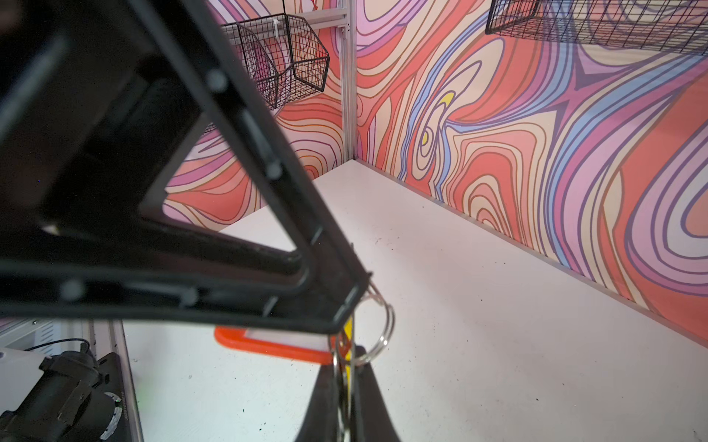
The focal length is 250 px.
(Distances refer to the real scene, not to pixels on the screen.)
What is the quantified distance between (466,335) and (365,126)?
625 mm

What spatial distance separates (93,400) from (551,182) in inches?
32.12

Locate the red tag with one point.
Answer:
(267, 346)

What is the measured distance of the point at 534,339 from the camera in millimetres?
410

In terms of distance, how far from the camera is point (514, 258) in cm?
52.9

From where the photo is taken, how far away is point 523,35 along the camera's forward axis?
0.426 meters

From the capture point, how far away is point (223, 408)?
366mm

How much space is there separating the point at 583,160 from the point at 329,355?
57.9cm

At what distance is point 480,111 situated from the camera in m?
0.531

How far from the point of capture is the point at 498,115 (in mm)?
508

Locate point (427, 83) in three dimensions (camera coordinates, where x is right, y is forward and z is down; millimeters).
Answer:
(211, 592, -308)

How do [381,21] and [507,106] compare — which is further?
[381,21]

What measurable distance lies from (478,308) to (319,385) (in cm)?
47.3

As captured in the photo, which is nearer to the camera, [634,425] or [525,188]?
[634,425]

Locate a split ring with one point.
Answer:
[391, 325]

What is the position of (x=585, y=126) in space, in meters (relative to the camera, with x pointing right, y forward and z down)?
(0.416, 0.419, -0.149)

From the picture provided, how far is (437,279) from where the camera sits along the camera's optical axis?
50.2cm

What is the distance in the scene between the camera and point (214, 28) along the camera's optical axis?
0.124 feet

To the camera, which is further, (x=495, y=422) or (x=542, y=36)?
(x=542, y=36)
